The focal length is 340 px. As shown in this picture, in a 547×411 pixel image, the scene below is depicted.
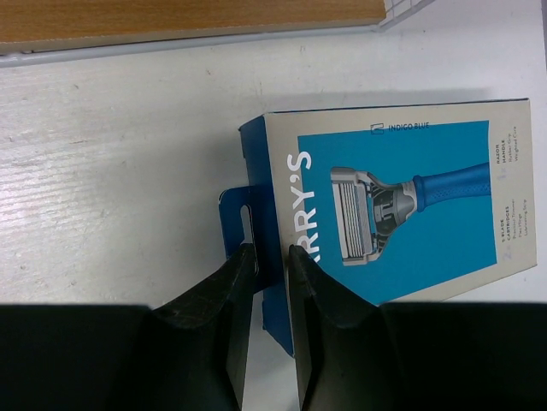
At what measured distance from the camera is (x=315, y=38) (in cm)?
18.9

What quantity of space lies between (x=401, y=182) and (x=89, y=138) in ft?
0.502

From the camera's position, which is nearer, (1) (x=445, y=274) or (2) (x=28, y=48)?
(2) (x=28, y=48)

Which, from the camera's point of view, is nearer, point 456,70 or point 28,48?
point 28,48

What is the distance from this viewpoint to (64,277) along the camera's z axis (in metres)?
0.146

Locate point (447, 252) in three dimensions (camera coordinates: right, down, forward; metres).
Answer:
(0.102, 0.028, 0.193)

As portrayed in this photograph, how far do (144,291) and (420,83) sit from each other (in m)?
0.210

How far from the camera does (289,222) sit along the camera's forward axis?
0.494ft

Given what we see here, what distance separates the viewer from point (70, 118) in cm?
14.4

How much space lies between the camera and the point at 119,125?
152 mm

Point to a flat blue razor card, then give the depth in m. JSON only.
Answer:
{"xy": [402, 205], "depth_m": 0.179}

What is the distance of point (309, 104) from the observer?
19.0 cm

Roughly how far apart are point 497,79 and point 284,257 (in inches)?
8.94

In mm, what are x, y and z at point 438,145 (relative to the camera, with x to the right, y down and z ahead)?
(93, -33, 187)

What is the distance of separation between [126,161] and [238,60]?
0.076 m

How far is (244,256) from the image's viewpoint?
0.407ft

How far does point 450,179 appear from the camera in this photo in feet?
0.632

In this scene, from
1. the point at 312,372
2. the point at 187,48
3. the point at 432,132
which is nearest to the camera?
the point at 312,372
